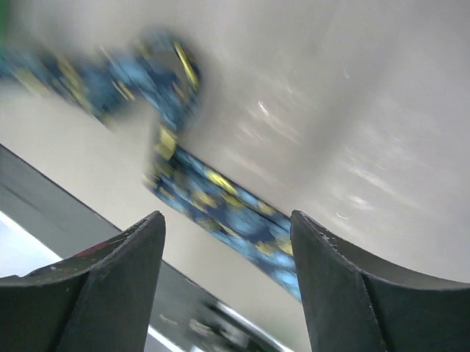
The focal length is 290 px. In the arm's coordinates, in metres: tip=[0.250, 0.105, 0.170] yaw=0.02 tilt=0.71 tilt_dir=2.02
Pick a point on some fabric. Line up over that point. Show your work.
Fabric: pixel (158, 71)
Spot straight below the gripper: (281, 163)
Offset right in the image ~ -0.131 m
Offset up in the image ~ 0.092 m
Image right, in the arm's axes = (cos(yaw), sin(yaw)) = (cos(0.02), sin(0.02)) = (1.000, 0.020)
Image up, in the arm's axes = (-sin(yaw), cos(yaw)) = (-0.020, 1.000)
Move = offset right * image right + offset up * image up = -0.131 * (1.000, 0.020) + 0.092 * (-0.020, 1.000) = (-0.133, 0.089) m
Goal = tip + move = (0.250, 0.105) + (-0.133, 0.089) = (0.117, 0.194) m
Distance to move = sqrt((-0.133)**2 + 0.089**2) = 0.160 m
Lined up to begin with (within 0.02 m)? 0.160 >= 0.02, so no
